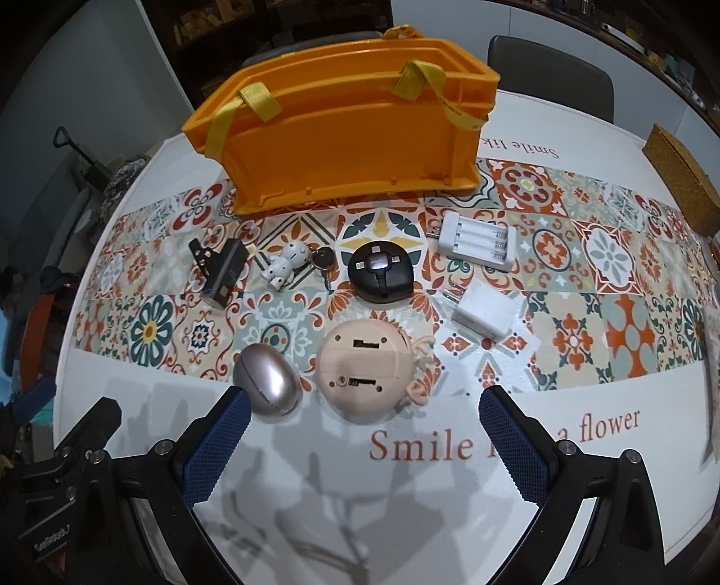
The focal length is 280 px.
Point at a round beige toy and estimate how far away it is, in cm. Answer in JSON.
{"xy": [366, 360], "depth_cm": 18.7}
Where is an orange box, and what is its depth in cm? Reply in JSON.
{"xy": [343, 135], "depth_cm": 21.8}
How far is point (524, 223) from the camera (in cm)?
25.7
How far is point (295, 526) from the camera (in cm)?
17.4
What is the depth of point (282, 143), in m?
0.219
